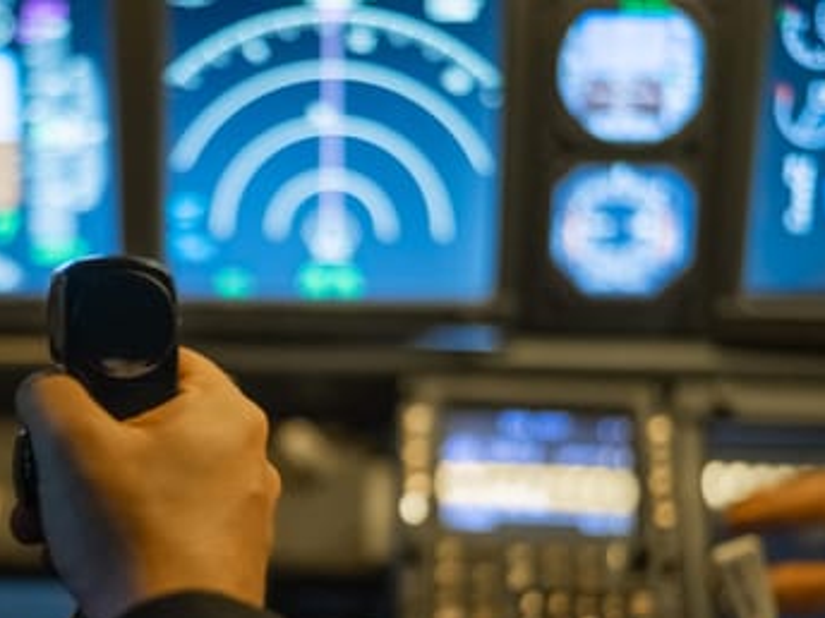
**Question:** How long is the blue display screen at <538, 470> in reality? Roughly is fine.
**Answer:** Around 0.1m.

